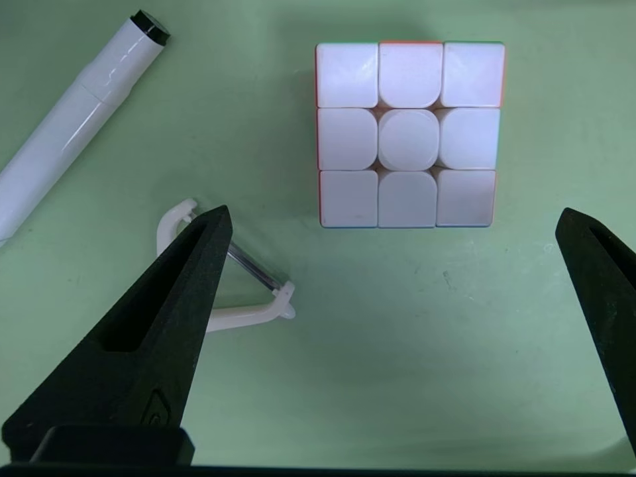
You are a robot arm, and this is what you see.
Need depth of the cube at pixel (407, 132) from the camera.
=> Maybe 0.134 meters.
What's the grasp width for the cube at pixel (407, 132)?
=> 0.019 meters wide.
